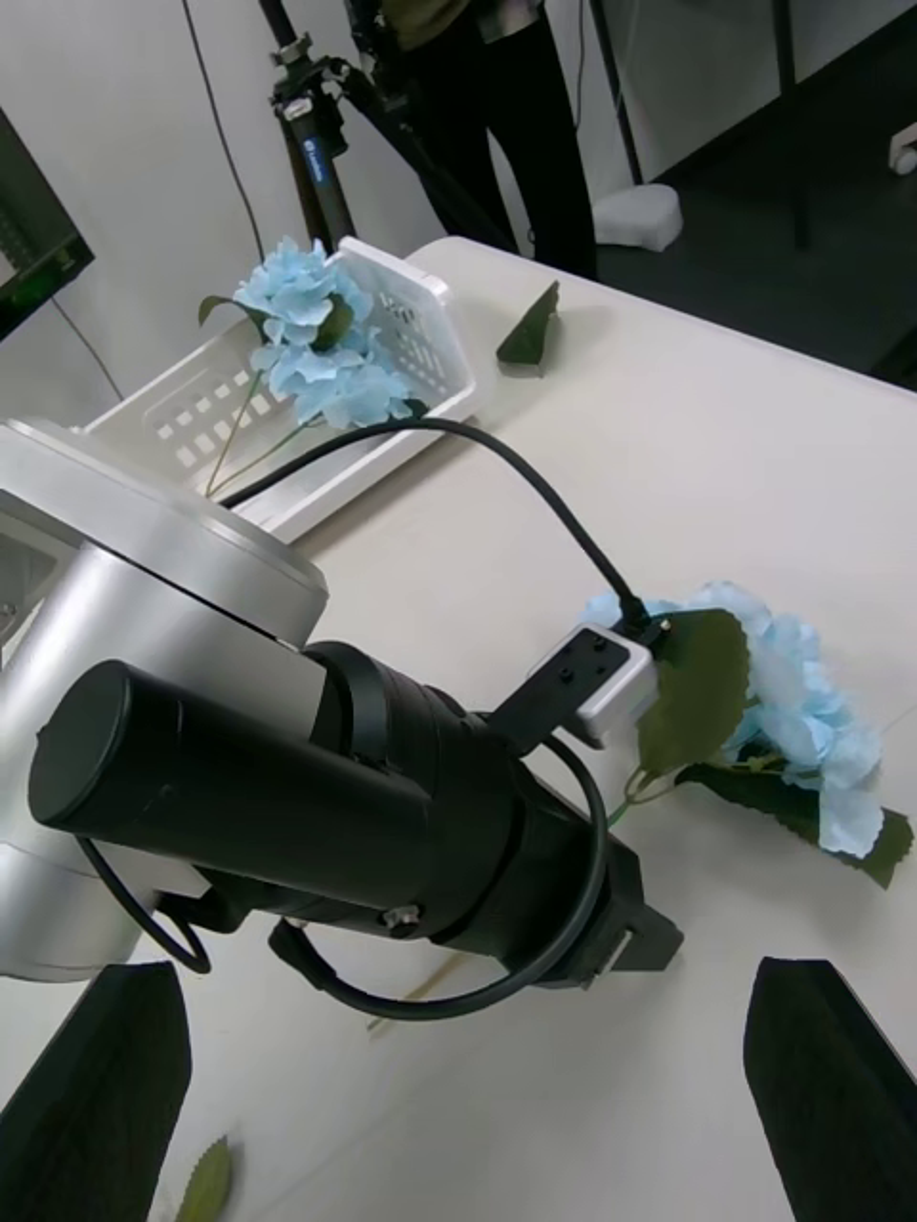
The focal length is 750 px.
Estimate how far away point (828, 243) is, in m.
1.884
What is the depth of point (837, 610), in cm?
41.4
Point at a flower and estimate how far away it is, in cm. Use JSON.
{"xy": [791, 697], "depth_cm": 31.3}
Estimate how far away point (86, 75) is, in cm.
171.5
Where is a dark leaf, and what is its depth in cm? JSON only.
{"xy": [339, 319], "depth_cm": 66.0}
